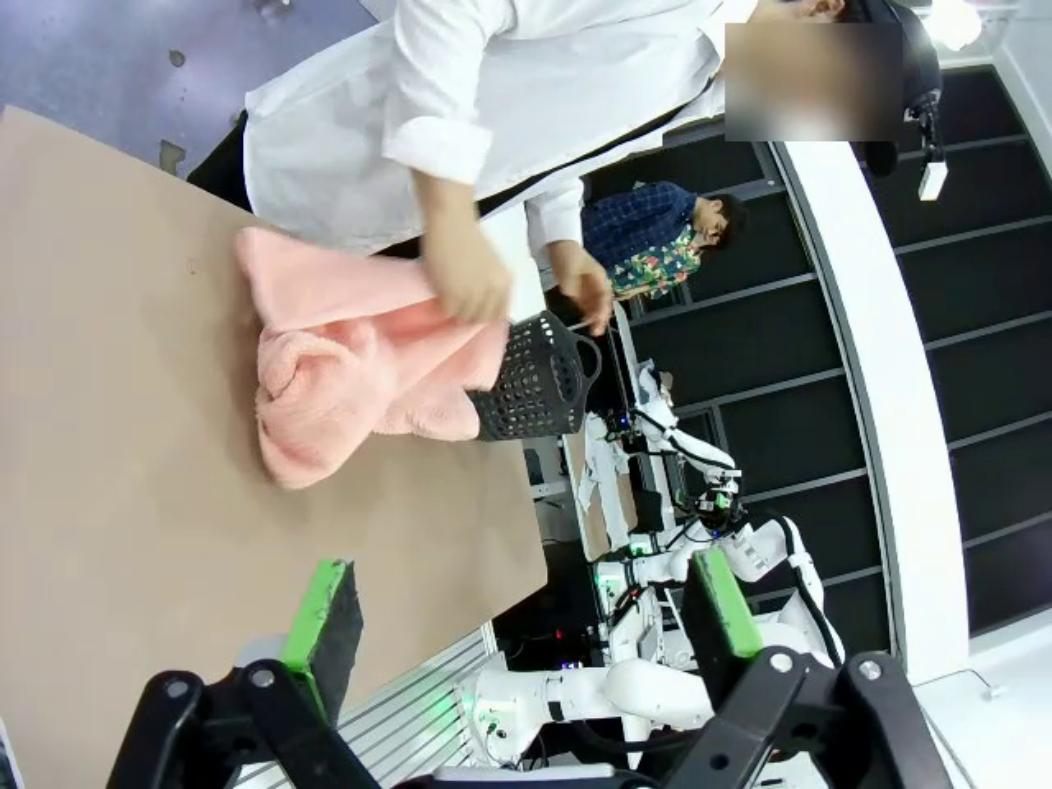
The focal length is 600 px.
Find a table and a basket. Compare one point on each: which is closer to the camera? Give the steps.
Table: pixel (132, 411), depth ≈ 44.5 cm
Basket: pixel (533, 380), depth ≈ 101.6 cm
Compare the depths: 44.5 < 101.6
Answer: table
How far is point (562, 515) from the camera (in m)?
2.243
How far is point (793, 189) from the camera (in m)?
3.453
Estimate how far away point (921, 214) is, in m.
3.121
